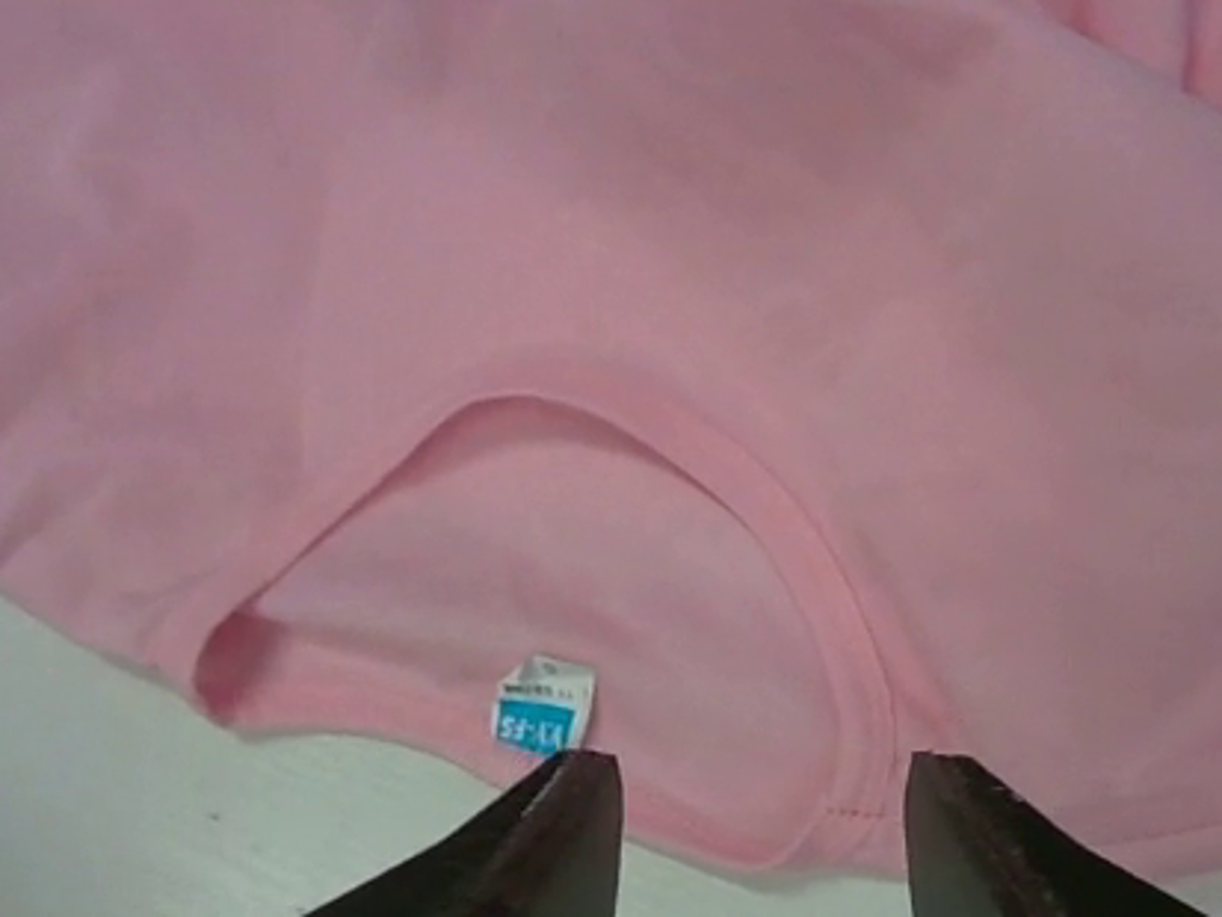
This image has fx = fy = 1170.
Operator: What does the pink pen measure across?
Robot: Can't see any pink pen.
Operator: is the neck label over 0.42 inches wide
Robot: Yes.
